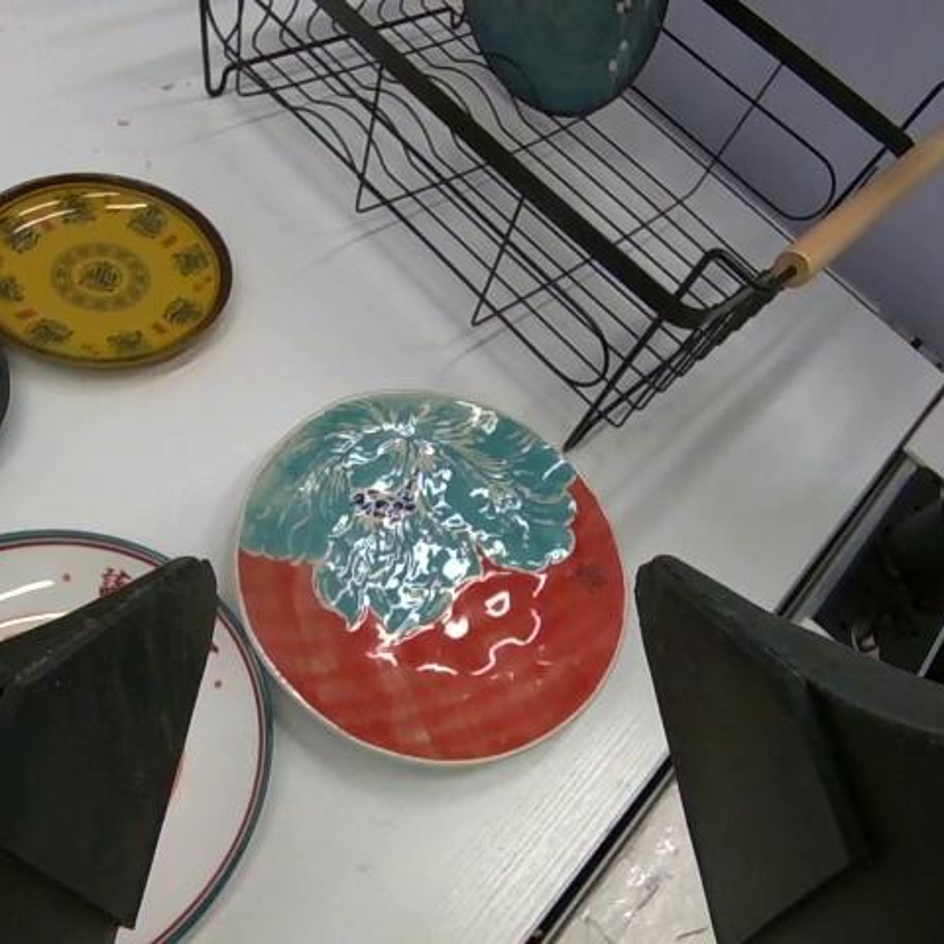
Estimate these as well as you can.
Q: To bring the yellow-brown plate near <93, 270> to the dish rack near <565, 221>, is the motion to the right or to the left in the image?
A: right
Q: Across the image, toward the dark teal round ceramic plate near <565, 58>, which way does the yellow-brown plate near <93, 270> need to go? Left or right?
A: right
Q: Is the red plate near <431, 575> too wide for the jaws at an opening of 15 inches? Yes or no?
A: no
Q: Tell me the move, in the camera's own directions (left/right, up/down, forward/back), that brings the red plate near <431, 575> to where the yellow-brown plate near <93, 270> is.
A: left 8.1 inches, up 7.0 inches, forward 1.6 inches
Q: To end up at the dark teal round ceramic plate near <565, 58>, does the red plate near <431, 575> have to move farther from the camera or closer to it?
A: farther
Q: To reach where the dish rack near <565, 221> sits, must the dark teal round ceramic plate near <565, 58> move closer to the camera or farther from the camera?
A: closer
